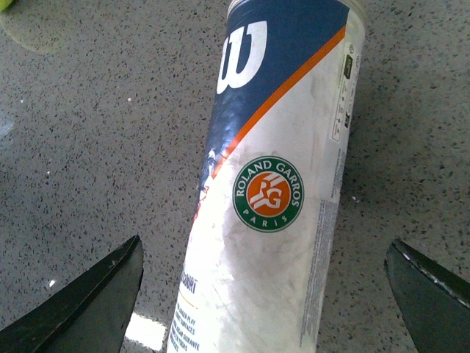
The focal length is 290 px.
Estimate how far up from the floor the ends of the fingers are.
about 8.7cm

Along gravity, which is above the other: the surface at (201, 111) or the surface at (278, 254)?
the surface at (278, 254)

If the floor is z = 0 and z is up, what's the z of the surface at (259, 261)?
about 7.9cm

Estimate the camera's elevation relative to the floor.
about 18.8cm

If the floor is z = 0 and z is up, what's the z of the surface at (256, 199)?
about 8.2cm

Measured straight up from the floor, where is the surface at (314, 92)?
about 8.1cm

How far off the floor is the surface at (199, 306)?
about 7.7cm

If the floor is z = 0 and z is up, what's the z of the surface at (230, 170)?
about 8.3cm

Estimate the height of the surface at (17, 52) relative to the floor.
about 0.0cm

